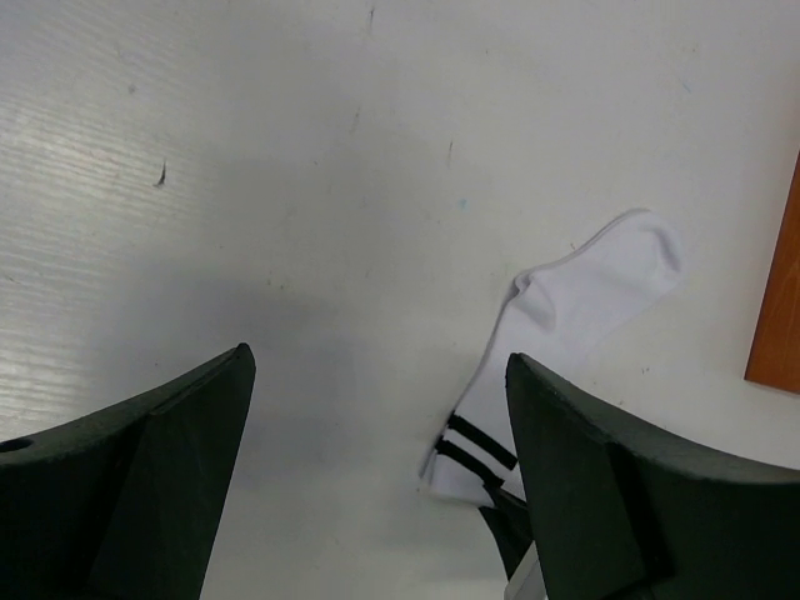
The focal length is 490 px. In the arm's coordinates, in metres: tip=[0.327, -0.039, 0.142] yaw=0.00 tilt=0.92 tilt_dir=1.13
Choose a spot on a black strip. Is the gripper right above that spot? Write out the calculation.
Black strip: pixel (445, 449)
Where the gripper would land: (268, 317)
Offset right in the picture: about 0.118 m
Offset up in the picture: about -0.095 m
Picture right, in the arm's axes = (cos(yaw), sin(yaw)) = (cos(0.00), sin(0.00)) = (1.000, 0.000)
Picture up, in the arm's axes = (-sin(yaw), cos(yaw)) = (0.000, 1.000)
Move = offset right * picture right + offset up * picture up = 0.118 * (1.000, 0.000) + (-0.095) * (0.000, 1.000) = (0.118, -0.095) m
Target = tip + move = (0.327, -0.039) + (0.118, -0.095) = (0.445, -0.134) m
Length of the move = sqrt(0.118^2 + (-0.095)^2) = 0.151 m
Lined up (within 0.02 m)? 0.151 >= 0.02, so no
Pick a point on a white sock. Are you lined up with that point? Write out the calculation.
White sock: pixel (565, 303)
Where the gripper would land: (268, 317)
Offset right in the picture: about 0.221 m
Offset up in the picture: about 0.002 m
Picture right, in the arm's axes = (cos(yaw), sin(yaw)) = (cos(0.00), sin(0.00)) = (1.000, 0.000)
Picture up, in the arm's axes = (-sin(yaw), cos(yaw)) = (0.000, 1.000)
Move = offset right * picture right + offset up * picture up = 0.221 * (1.000, 0.000) + 0.002 * (0.000, 1.000) = (0.221, 0.002) m
Target = tip + move = (0.327, -0.039) + (0.221, 0.002) = (0.548, -0.037) m
Length of the move = sqrt(0.221^2 + 0.002^2) = 0.221 m
Lined up (within 0.02 m)? 0.221 >= 0.02, so no
